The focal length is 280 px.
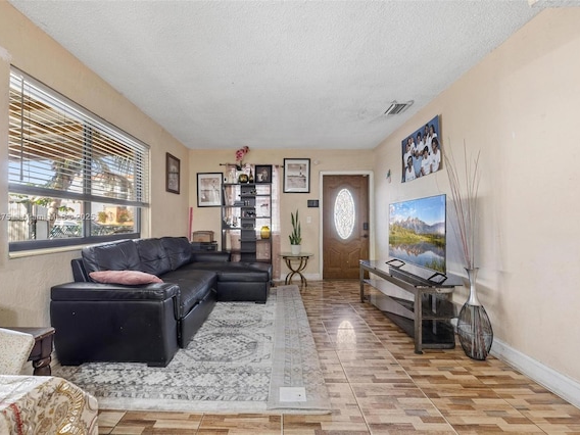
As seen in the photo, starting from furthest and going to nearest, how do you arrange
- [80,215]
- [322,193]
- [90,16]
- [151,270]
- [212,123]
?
[322,193]
[212,123]
[151,270]
[80,215]
[90,16]

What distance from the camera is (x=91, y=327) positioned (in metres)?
2.10

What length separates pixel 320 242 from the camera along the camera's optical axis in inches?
219

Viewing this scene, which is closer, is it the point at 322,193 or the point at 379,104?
the point at 379,104

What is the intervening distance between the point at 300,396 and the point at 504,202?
213cm

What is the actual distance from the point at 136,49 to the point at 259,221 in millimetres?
3487

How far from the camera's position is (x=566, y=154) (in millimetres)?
1796

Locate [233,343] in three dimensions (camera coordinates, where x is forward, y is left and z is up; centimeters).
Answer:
(256, 51, -113)

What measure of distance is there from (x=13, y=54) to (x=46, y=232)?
127 cm

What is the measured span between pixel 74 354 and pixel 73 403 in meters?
1.71

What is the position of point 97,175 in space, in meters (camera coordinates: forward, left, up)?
(2.92, 1.97, 0.44)

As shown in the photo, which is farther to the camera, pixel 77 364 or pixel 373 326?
pixel 373 326

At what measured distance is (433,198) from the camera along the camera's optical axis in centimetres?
281

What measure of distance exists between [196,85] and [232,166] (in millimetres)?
2538

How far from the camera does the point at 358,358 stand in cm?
233

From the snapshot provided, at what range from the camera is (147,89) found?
9.94ft

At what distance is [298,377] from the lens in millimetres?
2016

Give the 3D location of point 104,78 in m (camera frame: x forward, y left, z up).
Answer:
(2.81, 1.83, 1.37)

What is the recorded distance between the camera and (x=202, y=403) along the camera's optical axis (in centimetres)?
173

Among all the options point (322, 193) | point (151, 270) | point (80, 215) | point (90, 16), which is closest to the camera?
point (90, 16)

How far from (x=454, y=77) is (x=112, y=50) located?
10.3ft

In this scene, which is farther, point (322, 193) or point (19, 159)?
point (322, 193)

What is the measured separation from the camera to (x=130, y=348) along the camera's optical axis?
2.11 metres
